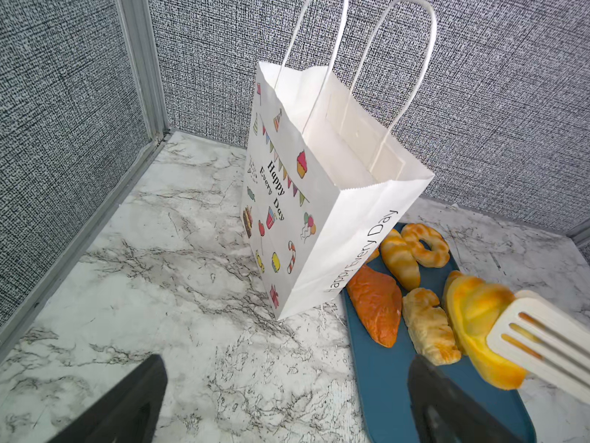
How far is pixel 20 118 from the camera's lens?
0.32 metres

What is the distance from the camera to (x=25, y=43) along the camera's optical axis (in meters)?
0.31

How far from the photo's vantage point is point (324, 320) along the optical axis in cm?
41.2

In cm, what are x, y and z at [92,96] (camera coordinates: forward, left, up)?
(42.9, 36.4, 20.9)

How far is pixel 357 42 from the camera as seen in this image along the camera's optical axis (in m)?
0.49

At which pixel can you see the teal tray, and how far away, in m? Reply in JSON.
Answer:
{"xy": [379, 379], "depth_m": 0.372}

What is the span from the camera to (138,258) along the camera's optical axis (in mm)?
399

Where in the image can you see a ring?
[425,246]

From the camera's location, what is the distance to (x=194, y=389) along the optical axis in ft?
1.03

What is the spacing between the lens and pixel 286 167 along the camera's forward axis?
274 mm

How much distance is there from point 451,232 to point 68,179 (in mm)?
808

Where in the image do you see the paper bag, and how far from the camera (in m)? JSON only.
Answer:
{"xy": [322, 199], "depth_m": 0.220}

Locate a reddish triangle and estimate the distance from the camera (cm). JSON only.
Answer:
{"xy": [375, 306], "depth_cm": 40.0}

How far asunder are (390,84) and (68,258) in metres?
0.70

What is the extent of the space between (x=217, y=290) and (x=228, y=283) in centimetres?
2.2

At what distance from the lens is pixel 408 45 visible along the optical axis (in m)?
0.49

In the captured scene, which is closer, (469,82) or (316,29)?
(316,29)

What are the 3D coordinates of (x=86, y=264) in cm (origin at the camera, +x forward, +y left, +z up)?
(37.4, 33.1, -6.4)

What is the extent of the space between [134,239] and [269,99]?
328 mm

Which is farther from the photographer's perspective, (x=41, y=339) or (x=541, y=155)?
(x=541, y=155)
